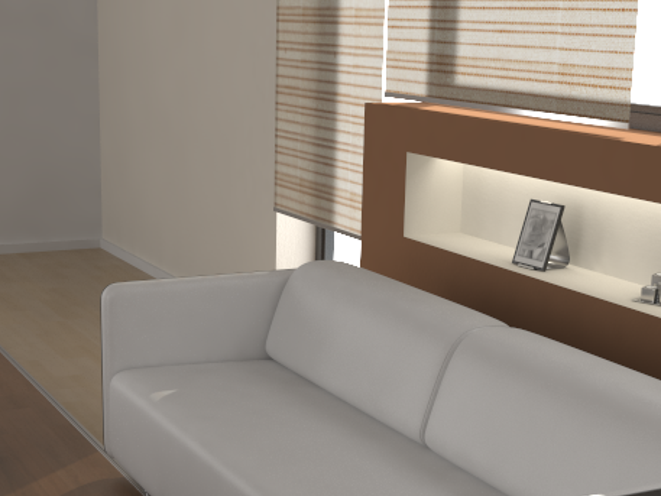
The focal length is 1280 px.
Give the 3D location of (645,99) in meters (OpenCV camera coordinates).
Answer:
(1.00, -0.47, 4.10)

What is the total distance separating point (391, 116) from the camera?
4833mm

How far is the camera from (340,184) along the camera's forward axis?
5399mm

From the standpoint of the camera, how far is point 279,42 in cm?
583

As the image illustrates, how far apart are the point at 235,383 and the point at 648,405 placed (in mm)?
1584

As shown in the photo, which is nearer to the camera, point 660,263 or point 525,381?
point 525,381

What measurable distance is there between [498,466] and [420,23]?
6.83 feet

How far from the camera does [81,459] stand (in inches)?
175

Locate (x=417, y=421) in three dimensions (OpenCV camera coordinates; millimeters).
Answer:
(242, 484, 3553)

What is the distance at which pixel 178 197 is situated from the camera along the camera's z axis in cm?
716

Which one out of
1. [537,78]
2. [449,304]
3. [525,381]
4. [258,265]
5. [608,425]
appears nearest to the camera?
[608,425]

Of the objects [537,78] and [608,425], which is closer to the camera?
[608,425]

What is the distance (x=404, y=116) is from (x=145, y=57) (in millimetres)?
3112

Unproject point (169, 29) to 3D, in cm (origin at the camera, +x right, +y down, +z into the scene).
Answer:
(-88, -119, 711)

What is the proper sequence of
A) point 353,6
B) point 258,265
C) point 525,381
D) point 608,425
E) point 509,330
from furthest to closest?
point 258,265 → point 353,6 → point 509,330 → point 525,381 → point 608,425

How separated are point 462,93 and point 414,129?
24 centimetres

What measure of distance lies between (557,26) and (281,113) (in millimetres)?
2041

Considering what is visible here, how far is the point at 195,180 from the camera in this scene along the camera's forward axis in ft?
22.7

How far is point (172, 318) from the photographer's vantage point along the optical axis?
4281 millimetres

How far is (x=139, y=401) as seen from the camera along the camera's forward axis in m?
3.94

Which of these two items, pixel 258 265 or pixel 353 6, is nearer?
pixel 353 6

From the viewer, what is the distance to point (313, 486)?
3178mm

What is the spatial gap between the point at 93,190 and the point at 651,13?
16.5 feet
